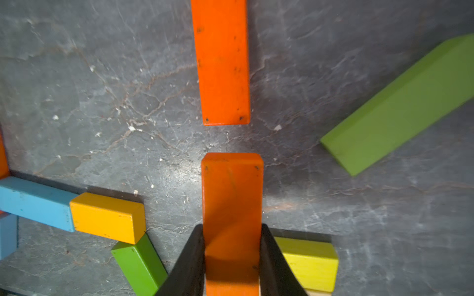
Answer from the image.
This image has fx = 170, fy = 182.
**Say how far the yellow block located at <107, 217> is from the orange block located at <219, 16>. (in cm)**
~16.5 centimetres.

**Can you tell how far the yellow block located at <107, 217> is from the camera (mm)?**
~140 millimetres.

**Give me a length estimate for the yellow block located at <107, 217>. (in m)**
~0.064 metres.

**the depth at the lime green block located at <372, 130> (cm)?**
~9.1 centimetres.

